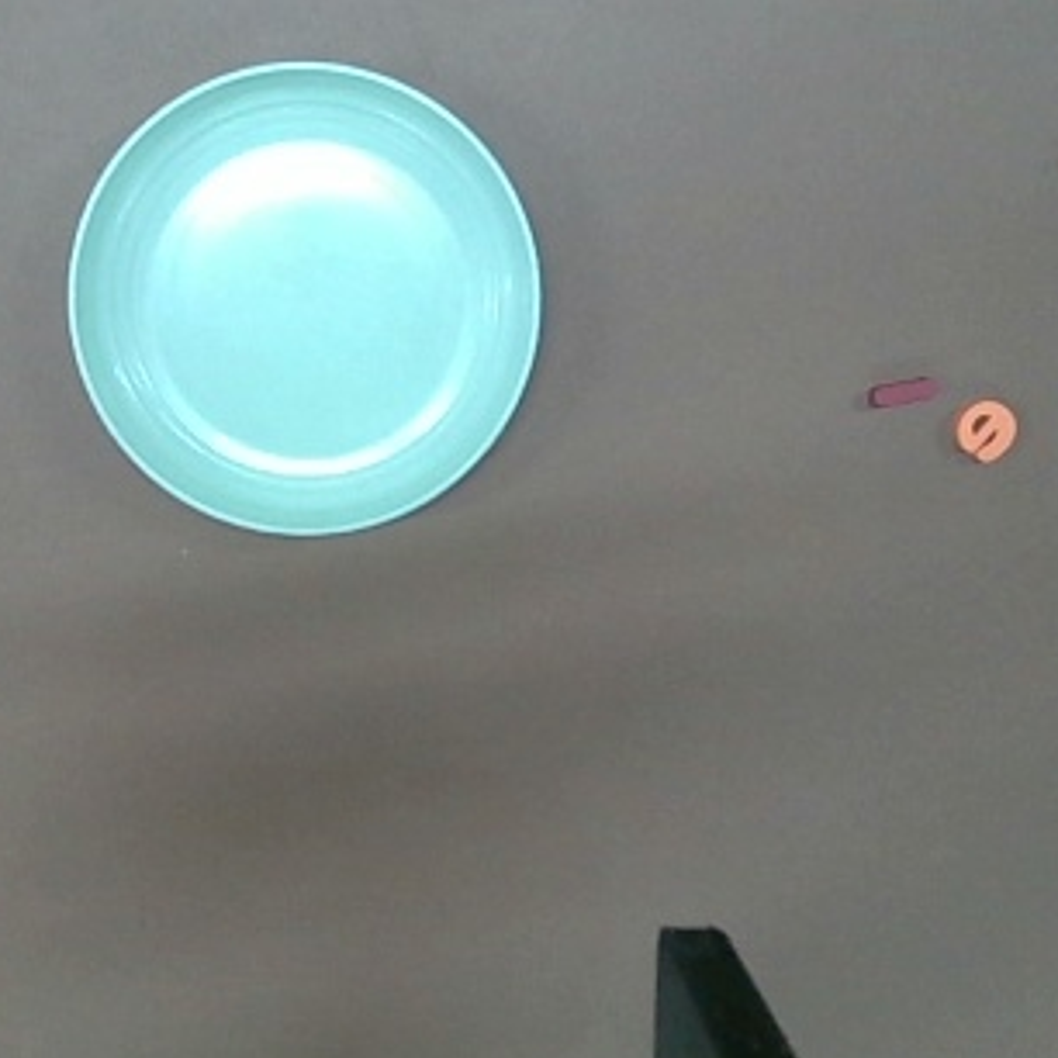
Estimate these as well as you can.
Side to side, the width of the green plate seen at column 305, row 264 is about 19.6 centimetres.
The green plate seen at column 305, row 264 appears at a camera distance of 57.8 centimetres.
